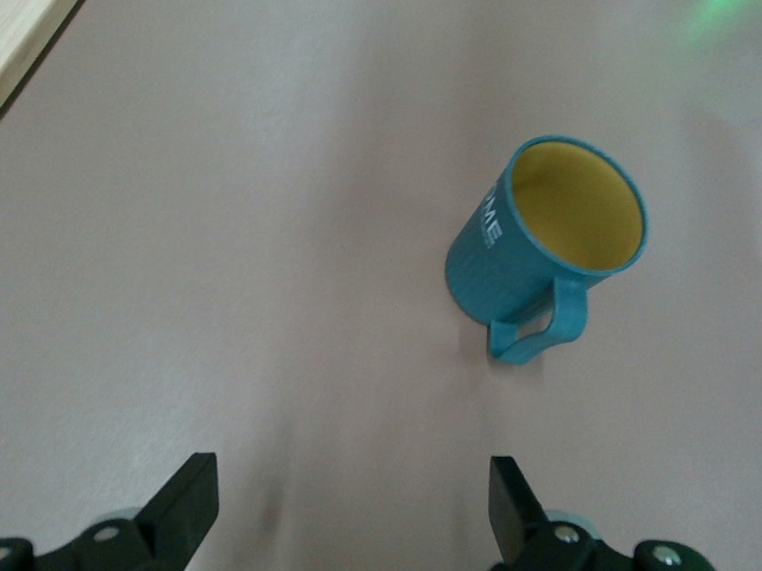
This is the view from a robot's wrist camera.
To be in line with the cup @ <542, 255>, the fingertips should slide 8.4 centimeters to the right.
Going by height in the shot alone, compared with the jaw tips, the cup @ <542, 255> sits higher.
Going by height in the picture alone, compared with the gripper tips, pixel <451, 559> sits lower.
